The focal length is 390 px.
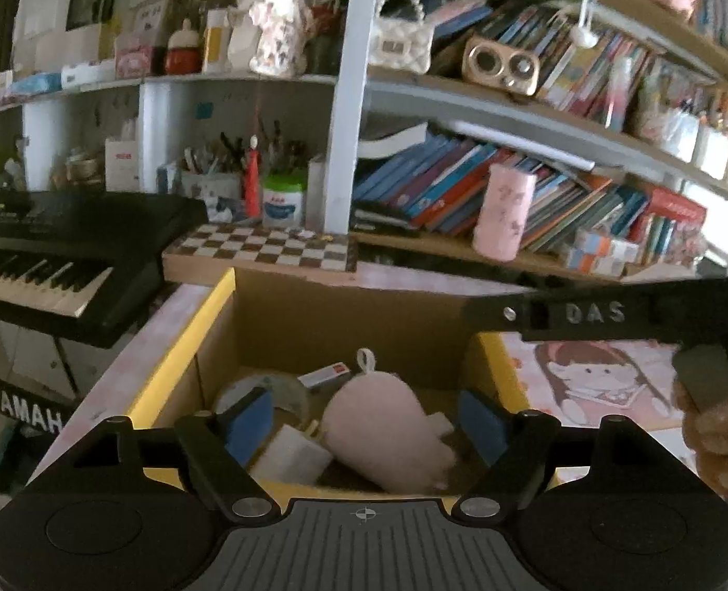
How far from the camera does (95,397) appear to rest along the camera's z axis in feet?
1.023

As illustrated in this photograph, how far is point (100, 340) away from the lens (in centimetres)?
41.3

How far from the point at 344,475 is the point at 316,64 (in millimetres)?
632

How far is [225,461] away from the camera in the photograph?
7.3 cm

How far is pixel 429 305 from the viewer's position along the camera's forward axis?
0.347 meters

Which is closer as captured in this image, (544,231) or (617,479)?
(617,479)

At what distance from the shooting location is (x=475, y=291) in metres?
0.628

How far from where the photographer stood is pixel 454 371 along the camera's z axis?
0.379 m

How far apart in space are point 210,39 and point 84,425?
629 millimetres

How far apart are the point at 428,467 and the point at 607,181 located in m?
0.690

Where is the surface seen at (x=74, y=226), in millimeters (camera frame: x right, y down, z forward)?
(-528, -127, 556)

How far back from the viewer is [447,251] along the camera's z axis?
0.684m

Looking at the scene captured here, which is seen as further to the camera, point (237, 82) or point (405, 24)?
point (237, 82)

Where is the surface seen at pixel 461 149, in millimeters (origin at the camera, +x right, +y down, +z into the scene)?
(178, -267, 661)

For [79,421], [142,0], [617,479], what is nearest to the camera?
[617,479]

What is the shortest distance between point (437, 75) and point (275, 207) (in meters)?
0.382

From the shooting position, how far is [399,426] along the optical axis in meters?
0.264

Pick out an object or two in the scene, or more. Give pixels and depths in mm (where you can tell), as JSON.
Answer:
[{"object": "pink plush toy", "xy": [381, 425], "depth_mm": 263}, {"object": "chessboard", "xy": [267, 248], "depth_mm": 557}, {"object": "black keyboard", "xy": [43, 253], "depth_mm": 505}, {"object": "pink cup", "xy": [504, 212], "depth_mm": 626}, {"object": "white plug-like block", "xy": [293, 453]}, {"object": "tape roll", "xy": [292, 394], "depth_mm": 321}]
